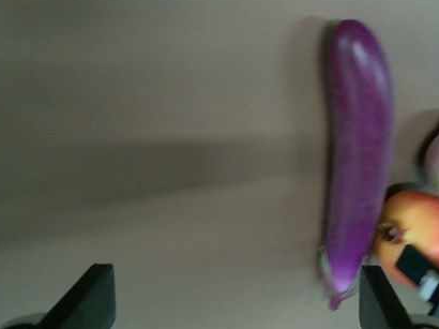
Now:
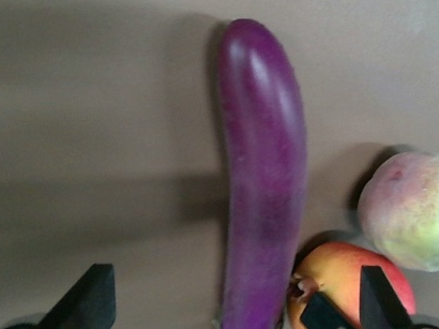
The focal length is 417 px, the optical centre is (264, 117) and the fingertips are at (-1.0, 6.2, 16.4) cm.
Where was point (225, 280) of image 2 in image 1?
[329, 215]
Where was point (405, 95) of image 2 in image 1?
out of view
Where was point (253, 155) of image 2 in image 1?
[357, 120]
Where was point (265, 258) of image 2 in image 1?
[363, 197]
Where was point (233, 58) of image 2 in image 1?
[343, 49]
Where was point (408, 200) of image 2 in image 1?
out of view
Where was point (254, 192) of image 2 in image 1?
[357, 147]
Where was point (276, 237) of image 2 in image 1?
[373, 181]
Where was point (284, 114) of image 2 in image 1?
[380, 89]
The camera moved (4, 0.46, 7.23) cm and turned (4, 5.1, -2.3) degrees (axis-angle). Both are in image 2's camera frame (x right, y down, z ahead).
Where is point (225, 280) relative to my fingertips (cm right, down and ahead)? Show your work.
Match in image 1: (329, 215)
Lens distortion: small
With the camera's turn undone = (329, 215) rotated by (-4, -5.1, 2.3) degrees = (288, 247)
Shift in x = 288 - 225 = 63 px
Pixels from centre = 288 - 264 = 24 px
Depth = (focal length * move right - pixels from centre * move ahead) / shift = (417 * 4 - 24 * 7.23) / 63 = (1668 - 173.52) / 63 = 1494.48 / 63 = 23.7 cm
Right of the camera = (x - centre x) * depth / focal length = (225 - 264) * 23.7 / 417 = -2.2 cm
Down from the camera = (y - centre y) * depth / focal length = (280 - 117) * 23.7 / 417 = 9.3 cm
From the fingertips = (right, down, depth) - fingertips = (-2.2, 9.3, 23.7) - (-1.0, 6.2, 16.4) = (-1.2, 3.1, 7.3) cm
Is that point where the fingertips would close? no
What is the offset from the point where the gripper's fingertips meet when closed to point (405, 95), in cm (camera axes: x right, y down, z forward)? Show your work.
Match in image 1: out of view, so can't triangulate
Depth by eye: about 28.2 cm
Right of the camera = (x - centre x) * depth / focal length = (405 - 264) * 28.2 / 417 = 9.5 cm
Down from the camera = (y - centre y) * depth / focal length = (95 - 117) * 28.2 / 417 = -1.5 cm
From the fingertips = (right, down, depth) - fingertips = (9.5, -1.5, 28.2) - (-1.0, 6.2, 16.4) = (10.5, -7.7, 11.8) cm
Is that point where the fingertips would close? no
